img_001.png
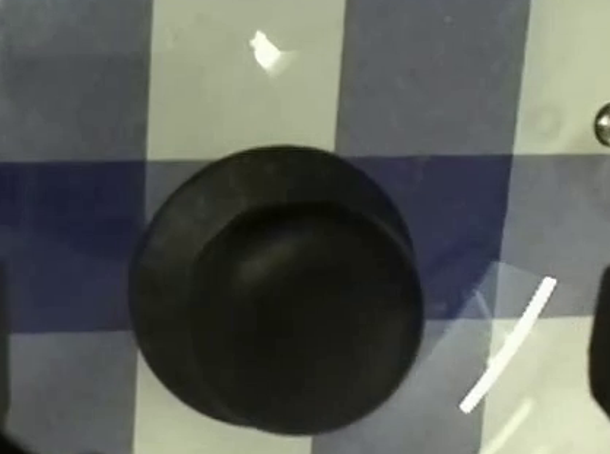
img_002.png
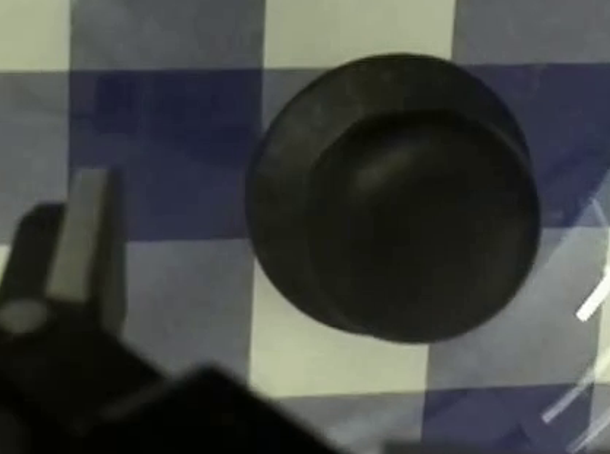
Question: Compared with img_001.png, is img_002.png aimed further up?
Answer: no

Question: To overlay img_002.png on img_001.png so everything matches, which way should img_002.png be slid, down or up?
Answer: down

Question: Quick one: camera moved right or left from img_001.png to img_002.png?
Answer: left

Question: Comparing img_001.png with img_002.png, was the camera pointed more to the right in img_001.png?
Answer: yes

